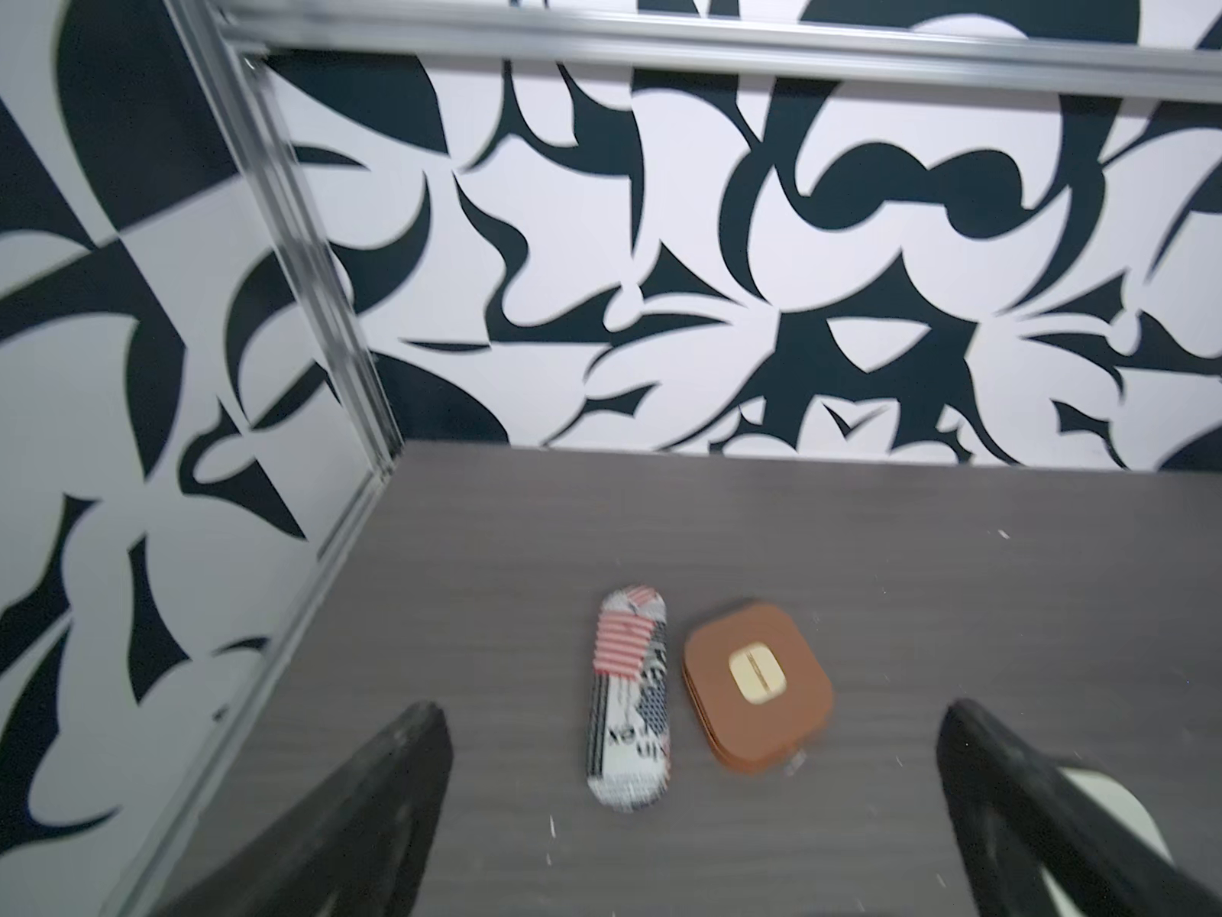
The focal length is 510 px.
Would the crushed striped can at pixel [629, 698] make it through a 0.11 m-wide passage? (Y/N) Y
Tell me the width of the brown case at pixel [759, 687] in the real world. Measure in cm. Best guess: 11.0 cm.
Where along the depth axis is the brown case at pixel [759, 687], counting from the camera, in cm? 41.9 cm from the camera.
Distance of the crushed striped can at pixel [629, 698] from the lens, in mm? I'd say 396 mm.
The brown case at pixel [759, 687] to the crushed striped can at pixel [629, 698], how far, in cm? Straight line: 10.6 cm.
